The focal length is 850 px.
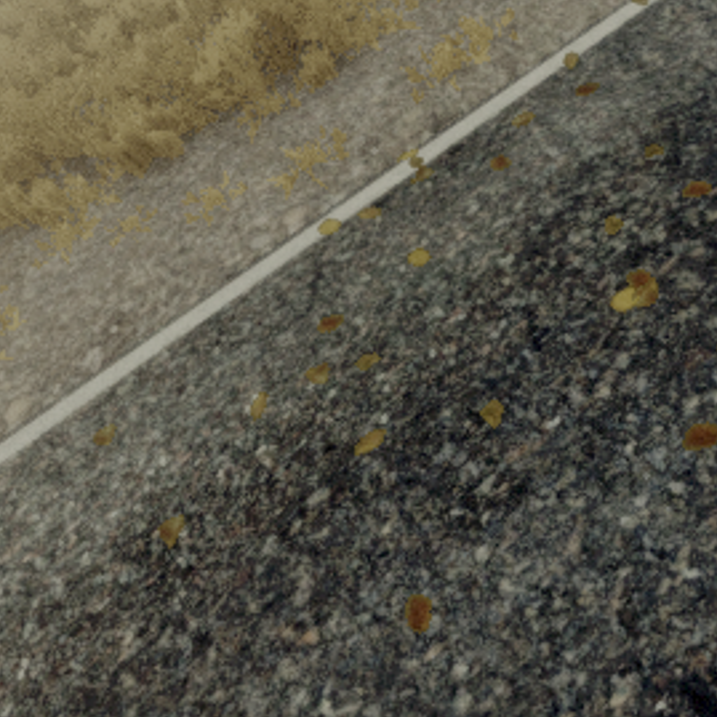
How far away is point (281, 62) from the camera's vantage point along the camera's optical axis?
667 cm

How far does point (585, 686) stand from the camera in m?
3.17

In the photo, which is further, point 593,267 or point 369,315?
point 369,315

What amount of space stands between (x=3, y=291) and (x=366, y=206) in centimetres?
292

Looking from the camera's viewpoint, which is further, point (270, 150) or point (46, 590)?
point (270, 150)

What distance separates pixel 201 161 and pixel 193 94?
52 centimetres

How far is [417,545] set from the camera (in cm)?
379

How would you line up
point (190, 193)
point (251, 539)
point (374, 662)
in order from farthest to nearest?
1. point (190, 193)
2. point (251, 539)
3. point (374, 662)

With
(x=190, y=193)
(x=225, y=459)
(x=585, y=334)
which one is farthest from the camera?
(x=190, y=193)

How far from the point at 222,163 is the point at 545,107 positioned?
2576mm

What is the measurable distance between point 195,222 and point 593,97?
290 centimetres

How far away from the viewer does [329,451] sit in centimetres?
430

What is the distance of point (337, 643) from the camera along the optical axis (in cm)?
374

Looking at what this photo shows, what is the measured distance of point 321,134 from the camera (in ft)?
20.1

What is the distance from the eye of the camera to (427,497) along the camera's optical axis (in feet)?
12.8

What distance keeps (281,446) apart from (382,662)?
4.02 feet

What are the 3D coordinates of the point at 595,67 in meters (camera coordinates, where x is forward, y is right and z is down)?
(4.97, 1.47, -1.81)

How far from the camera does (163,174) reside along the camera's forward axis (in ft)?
22.0

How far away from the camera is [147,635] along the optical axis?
423cm

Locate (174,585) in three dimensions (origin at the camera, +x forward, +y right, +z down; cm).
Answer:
(432, -76, 95)

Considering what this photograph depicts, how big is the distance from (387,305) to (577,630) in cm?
199

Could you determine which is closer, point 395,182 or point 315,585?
point 315,585

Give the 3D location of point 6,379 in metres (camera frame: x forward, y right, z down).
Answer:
(6.13, -2.15, 0.06)
